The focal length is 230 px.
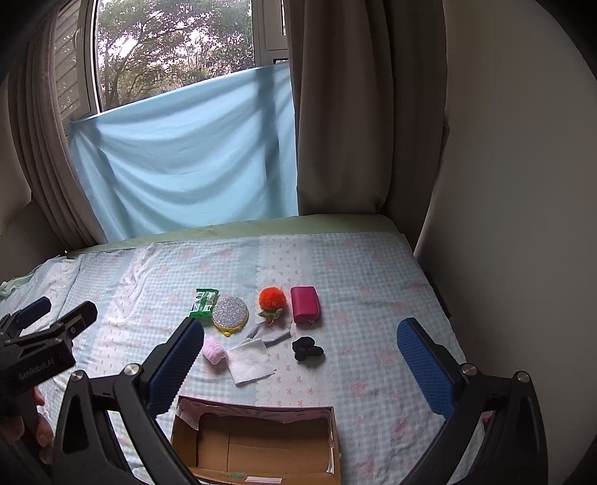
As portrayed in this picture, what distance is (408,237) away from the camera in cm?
95.5

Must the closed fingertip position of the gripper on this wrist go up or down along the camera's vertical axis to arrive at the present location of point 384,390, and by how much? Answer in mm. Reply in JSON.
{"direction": "down", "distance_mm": 271}

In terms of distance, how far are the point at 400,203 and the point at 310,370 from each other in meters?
0.723

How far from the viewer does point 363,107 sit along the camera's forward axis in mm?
620

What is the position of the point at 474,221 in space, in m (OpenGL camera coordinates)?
(0.562, 0.105, -0.577)

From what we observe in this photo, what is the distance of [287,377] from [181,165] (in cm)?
97.3

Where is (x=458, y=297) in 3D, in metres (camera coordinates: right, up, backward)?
(0.573, -0.159, -0.676)

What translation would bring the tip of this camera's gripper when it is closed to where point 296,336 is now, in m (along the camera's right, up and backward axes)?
(-0.009, -0.170, -0.421)

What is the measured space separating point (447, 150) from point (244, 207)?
948mm

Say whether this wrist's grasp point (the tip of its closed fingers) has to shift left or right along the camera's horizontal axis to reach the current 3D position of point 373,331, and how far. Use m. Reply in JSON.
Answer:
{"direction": "right", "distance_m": 0.188}

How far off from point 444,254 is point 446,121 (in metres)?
0.505

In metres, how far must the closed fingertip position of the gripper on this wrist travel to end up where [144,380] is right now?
0.090

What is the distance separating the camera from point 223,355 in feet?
1.598

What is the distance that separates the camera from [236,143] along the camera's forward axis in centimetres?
90.3

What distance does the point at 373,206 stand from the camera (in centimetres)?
88.8

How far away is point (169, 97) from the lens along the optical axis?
69.8 cm

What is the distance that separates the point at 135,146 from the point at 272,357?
1.079 metres

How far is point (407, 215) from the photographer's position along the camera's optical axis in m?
0.890

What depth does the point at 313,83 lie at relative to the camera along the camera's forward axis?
0.592m

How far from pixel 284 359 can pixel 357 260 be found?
38.7 cm

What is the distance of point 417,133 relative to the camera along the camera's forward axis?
66.5 cm

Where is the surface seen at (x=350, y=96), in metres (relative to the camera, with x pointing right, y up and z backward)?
(0.166, 0.515, -0.610)

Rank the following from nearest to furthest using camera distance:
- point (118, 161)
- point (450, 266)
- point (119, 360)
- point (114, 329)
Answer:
1. point (119, 360)
2. point (114, 329)
3. point (450, 266)
4. point (118, 161)

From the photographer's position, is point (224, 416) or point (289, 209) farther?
point (289, 209)

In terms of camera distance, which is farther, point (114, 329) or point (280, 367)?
point (114, 329)

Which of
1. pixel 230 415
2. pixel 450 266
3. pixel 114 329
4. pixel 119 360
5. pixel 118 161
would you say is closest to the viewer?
pixel 230 415
